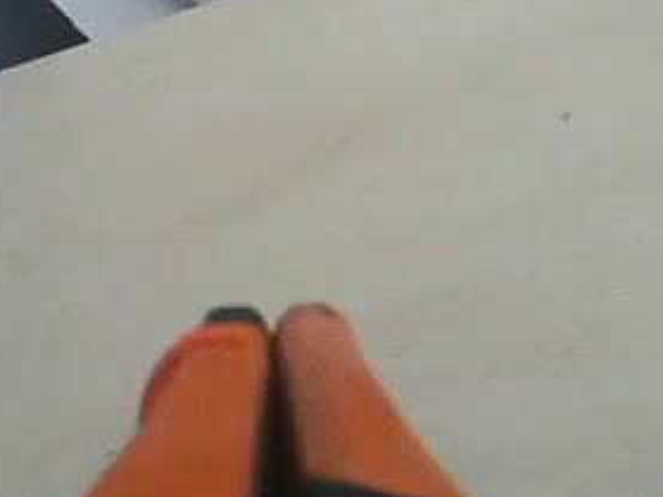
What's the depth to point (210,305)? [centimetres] 44.6
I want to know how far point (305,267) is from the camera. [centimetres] 44.5
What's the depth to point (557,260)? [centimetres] 40.6
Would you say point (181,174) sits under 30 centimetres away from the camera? no
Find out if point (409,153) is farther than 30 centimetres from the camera yes
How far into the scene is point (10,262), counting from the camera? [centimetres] 51.2
